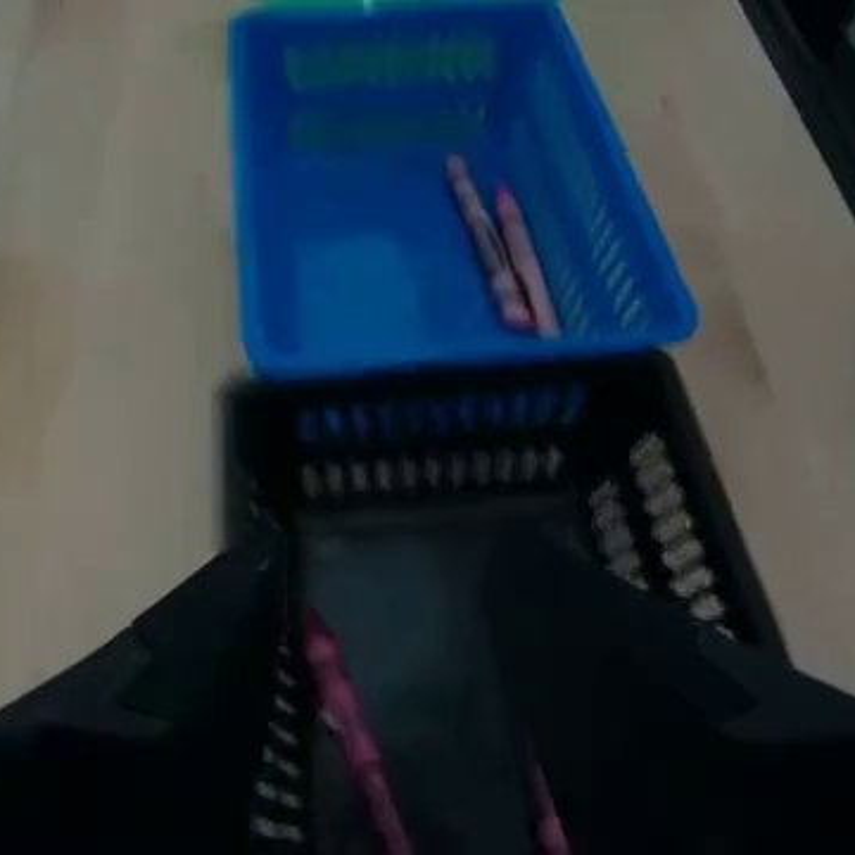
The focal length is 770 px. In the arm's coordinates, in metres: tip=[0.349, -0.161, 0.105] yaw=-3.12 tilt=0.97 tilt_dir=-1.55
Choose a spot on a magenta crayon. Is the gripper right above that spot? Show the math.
Magenta crayon: at (338, 699)
Where the gripper would land: (373, 741)
Error right in the image ≈ -0.009 m
Error up in the image ≈ 0.009 m
Image right, in the arm's axes = (cos(yaw), sin(yaw)) = (cos(-3.12), sin(-3.12)) = (-1.000, -0.022)
Image up, in the arm's axes = (-sin(yaw), cos(yaw)) = (0.022, -1.000)
Move = error right × image right + error up × image up = -0.009 × (-1.000, -0.022) + 0.009 × (0.022, -1.000) = (0.009, -0.009) m
New position = tip + move = (0.349, -0.161) + (0.009, -0.009) = (0.358, -0.170) m
Length of the move = √(0.009² + (-0.009)²) = 0.013 m
Lined up (within 0.02 m)? 0.013 < 0.02, so yes
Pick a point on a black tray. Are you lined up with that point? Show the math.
Black tray: at (659, 523)
Where the gripper would land: (373, 741)
Error right in the image ≈ 0.068 m
Error up in the image ≈ 0.042 m
Image right, in the arm's axes = (cos(yaw), sin(yaw)) = (cos(-3.12), sin(-3.12)) = (-1.000, -0.022)
Image up, in the arm's axes = (-sin(yaw), cos(yaw)) = (0.022, -1.000)
Move = error right × image right + error up × image up = 0.068 × (-1.000, -0.022) + 0.042 × (0.022, -1.000) = (-0.067, -0.043) m
New position = tip + move = (0.349, -0.161) + (-0.067, -0.043) = (0.282, -0.204) m
Length of the move = √((-0.067)² + (-0.043)²) = 0.080 m
Lined up (within 0.02 m)? 0.080 ≥ 0.02, so no
